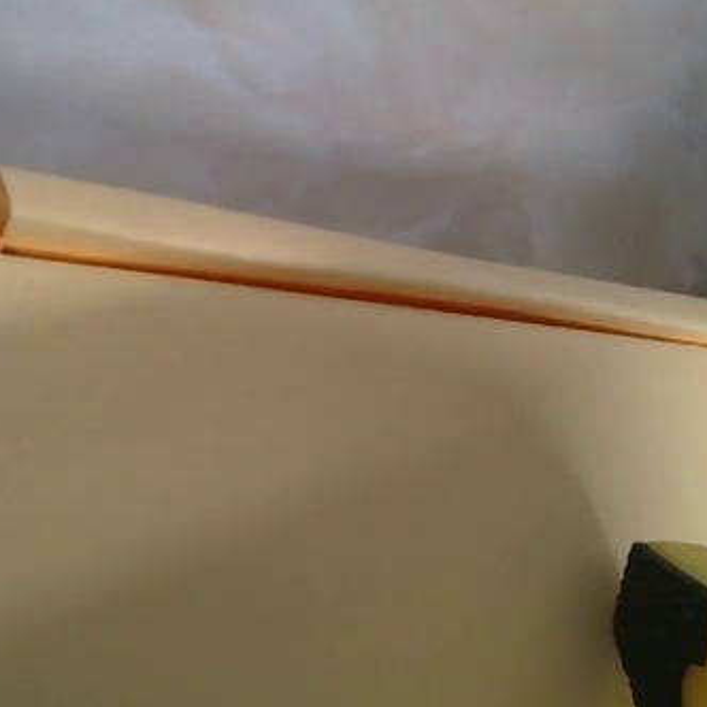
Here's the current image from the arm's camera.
Aligning the fingers with the cream cardboard box at (284, 501), as seen in the wrist camera, takes a vertical move of 0.6 in up.
